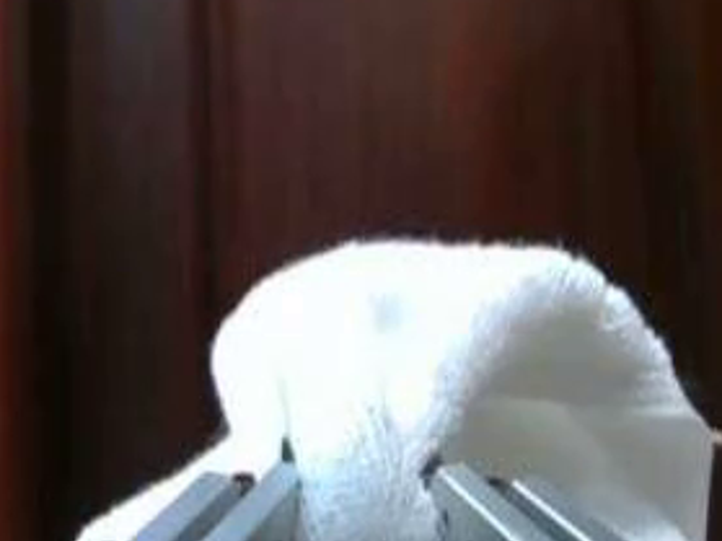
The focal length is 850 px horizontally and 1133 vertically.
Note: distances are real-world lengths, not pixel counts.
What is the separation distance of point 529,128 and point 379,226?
148 millimetres

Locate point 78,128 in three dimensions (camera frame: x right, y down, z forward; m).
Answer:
(-0.251, -0.094, 0.720)

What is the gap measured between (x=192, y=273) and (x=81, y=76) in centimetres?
16.4

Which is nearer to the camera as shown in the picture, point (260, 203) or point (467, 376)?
point (467, 376)

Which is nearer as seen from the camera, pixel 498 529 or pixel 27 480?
pixel 498 529

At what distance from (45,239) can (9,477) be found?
0.478 ft

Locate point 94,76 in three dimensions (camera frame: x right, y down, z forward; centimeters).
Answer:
(-24.2, -13.0, 73.2)

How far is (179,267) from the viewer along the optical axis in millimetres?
736

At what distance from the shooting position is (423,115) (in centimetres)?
74.9

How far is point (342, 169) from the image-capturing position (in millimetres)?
747

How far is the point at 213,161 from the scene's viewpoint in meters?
0.74

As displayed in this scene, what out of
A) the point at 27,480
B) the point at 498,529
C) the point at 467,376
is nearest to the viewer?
the point at 498,529

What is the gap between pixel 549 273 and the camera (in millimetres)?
224

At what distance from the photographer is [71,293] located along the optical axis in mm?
702

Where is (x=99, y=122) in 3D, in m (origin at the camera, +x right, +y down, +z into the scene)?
(-0.237, -0.099, 0.733)

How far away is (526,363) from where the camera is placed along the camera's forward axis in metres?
0.22

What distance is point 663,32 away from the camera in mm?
748

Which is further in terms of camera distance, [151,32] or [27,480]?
[151,32]

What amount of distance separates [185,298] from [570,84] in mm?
369

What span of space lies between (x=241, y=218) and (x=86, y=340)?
0.15m

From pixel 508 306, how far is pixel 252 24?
0.58 meters

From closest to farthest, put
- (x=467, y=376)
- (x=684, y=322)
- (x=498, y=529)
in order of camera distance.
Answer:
(x=498, y=529)
(x=467, y=376)
(x=684, y=322)

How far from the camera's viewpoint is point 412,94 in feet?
2.46
